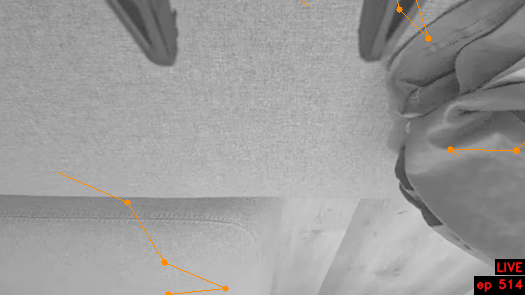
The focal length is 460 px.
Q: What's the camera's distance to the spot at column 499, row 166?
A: 254 millimetres
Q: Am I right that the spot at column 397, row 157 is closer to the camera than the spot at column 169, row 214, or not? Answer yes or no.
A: yes
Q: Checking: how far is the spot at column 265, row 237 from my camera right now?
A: 710 millimetres
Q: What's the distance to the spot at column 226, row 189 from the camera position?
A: 446 millimetres
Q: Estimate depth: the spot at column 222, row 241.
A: 652 millimetres
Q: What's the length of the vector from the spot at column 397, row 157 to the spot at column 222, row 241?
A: 340 millimetres
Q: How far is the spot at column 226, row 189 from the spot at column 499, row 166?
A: 254 millimetres
